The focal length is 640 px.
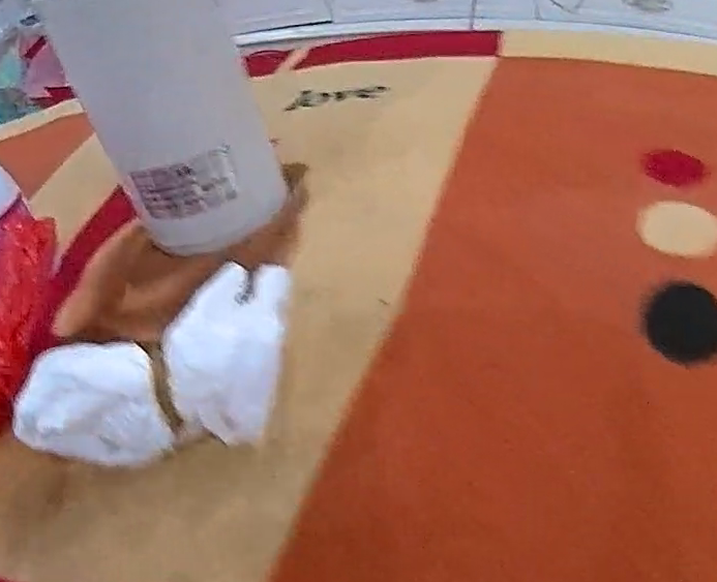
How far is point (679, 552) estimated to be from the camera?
12.1 centimetres

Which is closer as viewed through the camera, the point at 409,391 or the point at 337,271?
the point at 409,391

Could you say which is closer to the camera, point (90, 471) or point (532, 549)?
point (532, 549)

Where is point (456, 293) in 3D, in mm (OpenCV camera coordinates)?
(31, 0, 202)

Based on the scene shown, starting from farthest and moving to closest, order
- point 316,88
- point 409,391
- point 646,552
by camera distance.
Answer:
point 316,88, point 409,391, point 646,552

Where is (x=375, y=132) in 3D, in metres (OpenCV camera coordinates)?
(0.009, -0.077, 0.300)

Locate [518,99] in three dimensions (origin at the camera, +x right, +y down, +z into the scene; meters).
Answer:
(0.078, -0.099, 0.303)

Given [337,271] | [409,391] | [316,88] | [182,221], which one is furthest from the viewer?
[316,88]

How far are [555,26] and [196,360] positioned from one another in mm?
1554

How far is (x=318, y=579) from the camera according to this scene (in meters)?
0.136

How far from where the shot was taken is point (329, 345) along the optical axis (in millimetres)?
197

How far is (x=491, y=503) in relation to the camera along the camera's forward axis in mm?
142

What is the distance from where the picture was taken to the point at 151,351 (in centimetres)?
21.5

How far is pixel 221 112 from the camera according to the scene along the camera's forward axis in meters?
0.231

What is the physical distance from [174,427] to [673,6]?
155.9 cm

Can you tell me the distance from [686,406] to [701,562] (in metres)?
0.044

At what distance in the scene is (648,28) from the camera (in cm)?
134.6

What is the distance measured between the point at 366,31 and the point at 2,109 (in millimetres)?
1348

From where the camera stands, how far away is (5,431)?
0.680 ft

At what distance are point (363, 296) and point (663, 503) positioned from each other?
0.115 meters

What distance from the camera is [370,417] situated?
0.562 ft

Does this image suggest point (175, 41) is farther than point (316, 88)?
No

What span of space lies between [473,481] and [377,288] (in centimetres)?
8.2
